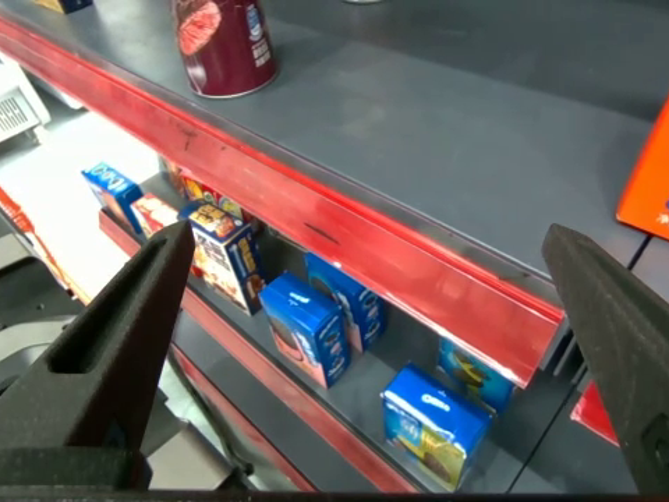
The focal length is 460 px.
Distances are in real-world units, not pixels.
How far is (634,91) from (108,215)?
0.916 m

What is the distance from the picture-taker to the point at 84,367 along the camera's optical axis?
80 millimetres

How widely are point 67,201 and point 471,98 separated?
1.981 m

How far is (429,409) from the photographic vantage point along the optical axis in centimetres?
42.6

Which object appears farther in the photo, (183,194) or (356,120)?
(183,194)

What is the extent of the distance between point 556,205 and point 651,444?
15.1 centimetres

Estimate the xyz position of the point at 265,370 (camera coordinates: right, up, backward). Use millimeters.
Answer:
(-98, -170, -647)

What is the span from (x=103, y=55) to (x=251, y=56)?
18.2cm

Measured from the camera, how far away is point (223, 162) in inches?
11.99

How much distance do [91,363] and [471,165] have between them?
20.9 centimetres

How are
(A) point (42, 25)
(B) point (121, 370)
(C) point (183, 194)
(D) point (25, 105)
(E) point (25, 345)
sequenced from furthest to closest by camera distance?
(D) point (25, 105), (C) point (183, 194), (A) point (42, 25), (E) point (25, 345), (B) point (121, 370)

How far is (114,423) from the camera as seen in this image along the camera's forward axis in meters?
0.077

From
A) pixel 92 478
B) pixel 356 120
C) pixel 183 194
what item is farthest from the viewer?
pixel 183 194

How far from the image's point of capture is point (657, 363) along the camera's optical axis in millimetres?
78

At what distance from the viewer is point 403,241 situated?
221 millimetres

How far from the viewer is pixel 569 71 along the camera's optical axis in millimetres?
294

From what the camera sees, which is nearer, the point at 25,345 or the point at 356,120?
the point at 356,120

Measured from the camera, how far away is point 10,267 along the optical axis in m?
0.440

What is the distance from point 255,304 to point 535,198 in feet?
1.692

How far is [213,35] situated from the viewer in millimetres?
291

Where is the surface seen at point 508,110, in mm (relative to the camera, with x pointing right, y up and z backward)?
(105, 85, -272)

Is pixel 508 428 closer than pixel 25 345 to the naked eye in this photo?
No

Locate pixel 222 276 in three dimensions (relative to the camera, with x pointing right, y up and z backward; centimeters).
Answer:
(-16.2, -3.8, -65.8)
